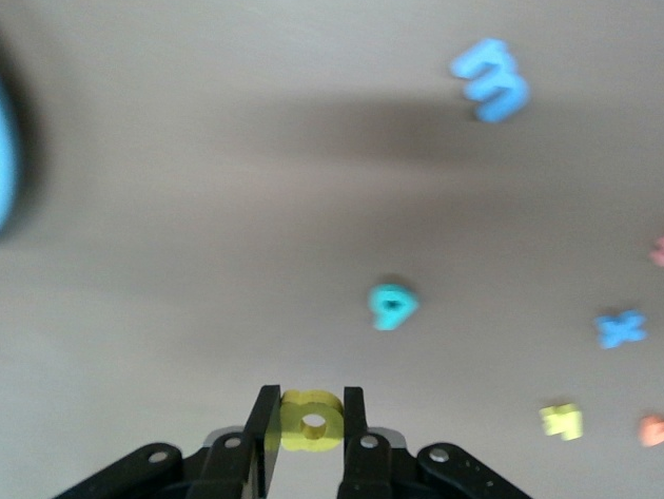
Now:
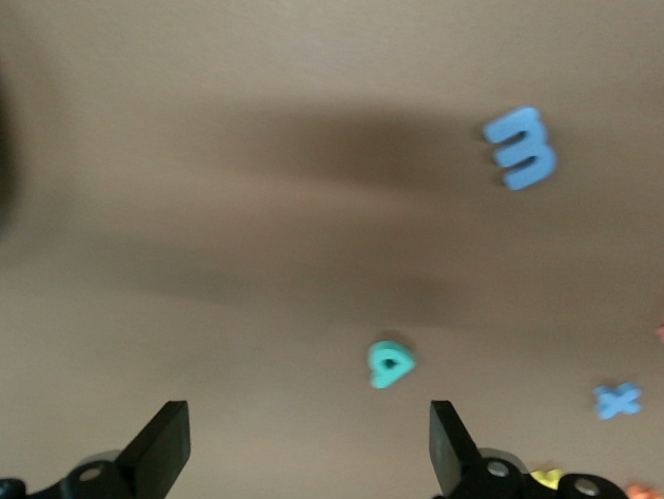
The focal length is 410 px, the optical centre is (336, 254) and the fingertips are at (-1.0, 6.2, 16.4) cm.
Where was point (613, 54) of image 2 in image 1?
out of view
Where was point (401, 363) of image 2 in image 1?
[404, 304]
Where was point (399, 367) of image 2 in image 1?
[403, 308]
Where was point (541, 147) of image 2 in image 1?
[511, 77]
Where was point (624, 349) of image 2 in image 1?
[621, 276]
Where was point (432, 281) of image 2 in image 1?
[424, 221]
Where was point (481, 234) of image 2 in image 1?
[463, 172]
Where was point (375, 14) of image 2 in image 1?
out of view
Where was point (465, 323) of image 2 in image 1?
[462, 261]
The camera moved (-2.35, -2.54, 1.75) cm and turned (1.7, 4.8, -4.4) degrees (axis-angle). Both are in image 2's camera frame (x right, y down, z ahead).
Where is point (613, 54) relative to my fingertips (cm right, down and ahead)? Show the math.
Match in image 1: out of view, so can't triangulate
Depth by eye ~ 18.5 cm
Right of the camera ~ 12.7 cm
Down from the camera ~ -9.1 cm
Offset = (right, down, depth) - fingertips = (12.7, -9.1, 18.5) - (-1.0, 6.2, 16.4) = (13.7, -15.3, 2.1) cm
Is that point where the fingertips would close? no
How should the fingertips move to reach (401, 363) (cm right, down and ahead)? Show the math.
Match in image 1: (404, 304)
Lens distortion: small
With the camera's turn undone = (404, 304) rotated by (-1.7, -4.8, 4.4) degrees = (365, 320)
Parallax in y = 320 - 363 = -43 px
Pixels from centre = 320 - 254 = 66 px
Depth = (focal length * move down - pixels from centre * move ahead) / parallax = (410 * (-2.54) - 66 * 1.75) / (-43) = (-1041.4 - 115.5) / (-43) = -1156.9 / (-43) = 26.9 cm
Right of the camera = (x - centre x) * depth / focal length = (401 - 336) * 26.9 / 410 = 4.3 cm
Down from the camera = (y - centre y) * depth / focal length = (363 - 254) * 26.9 / 410 = 7.2 cm
Offset = (right, down, depth) - fingertips = (4.3, 7.2, 26.9) - (-1.0, 6.2, 16.4) = (5.3, 1.0, 10.5) cm
Is that point where the fingertips would close? no
